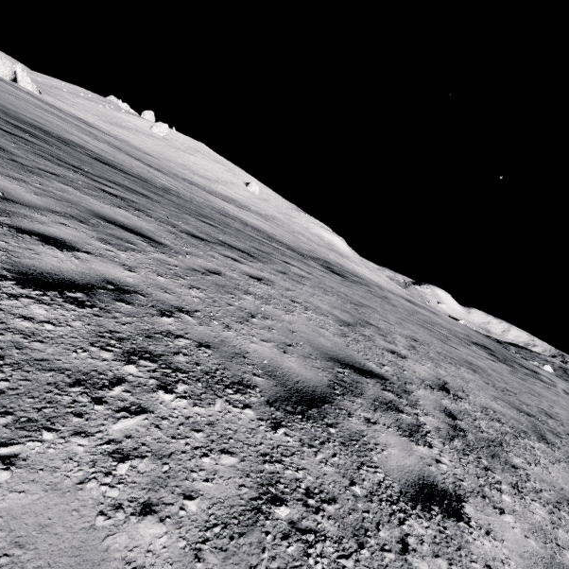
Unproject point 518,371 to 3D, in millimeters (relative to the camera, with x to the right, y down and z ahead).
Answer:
(15097, 5650, 19116)

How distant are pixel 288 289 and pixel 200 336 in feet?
14.0

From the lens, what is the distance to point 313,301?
7.09 meters

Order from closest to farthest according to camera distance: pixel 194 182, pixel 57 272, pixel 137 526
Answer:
1. pixel 137 526
2. pixel 57 272
3. pixel 194 182

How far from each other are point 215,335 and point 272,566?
1933 millimetres

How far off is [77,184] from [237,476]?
22.9ft

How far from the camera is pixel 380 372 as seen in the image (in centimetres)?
436

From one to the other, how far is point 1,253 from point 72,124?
36.4m

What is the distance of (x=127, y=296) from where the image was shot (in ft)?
9.12

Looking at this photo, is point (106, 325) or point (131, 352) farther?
point (106, 325)

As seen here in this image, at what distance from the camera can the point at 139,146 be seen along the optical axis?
5248 cm

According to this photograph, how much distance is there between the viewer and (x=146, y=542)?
1077mm

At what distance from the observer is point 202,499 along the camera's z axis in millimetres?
1324

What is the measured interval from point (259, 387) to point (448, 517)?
1.58 meters

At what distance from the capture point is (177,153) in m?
64.4

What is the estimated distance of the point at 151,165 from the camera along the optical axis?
31763 mm

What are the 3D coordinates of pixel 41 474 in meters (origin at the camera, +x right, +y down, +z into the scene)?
(-0.90, 0.70, 1.12)

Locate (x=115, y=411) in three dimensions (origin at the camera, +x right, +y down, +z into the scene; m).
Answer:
(-0.86, 0.65, 1.54)

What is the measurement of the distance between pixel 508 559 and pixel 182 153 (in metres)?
75.4

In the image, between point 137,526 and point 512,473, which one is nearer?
point 137,526

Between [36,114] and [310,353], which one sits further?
[36,114]

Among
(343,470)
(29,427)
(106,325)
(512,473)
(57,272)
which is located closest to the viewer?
(29,427)

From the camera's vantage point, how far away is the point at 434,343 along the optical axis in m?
11.0
